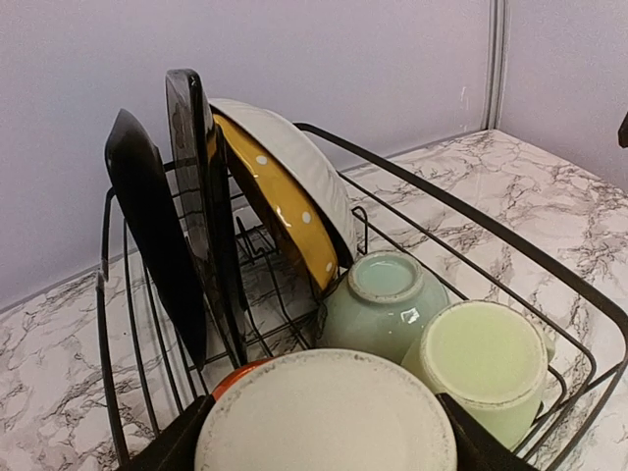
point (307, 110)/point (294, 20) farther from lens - Point (307, 110)
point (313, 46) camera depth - 428 millimetres
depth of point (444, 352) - 125 millimetres
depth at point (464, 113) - 656 millimetres
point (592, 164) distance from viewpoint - 506 millimetres
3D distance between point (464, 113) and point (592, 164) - 305 millimetres
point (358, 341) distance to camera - 214 millimetres
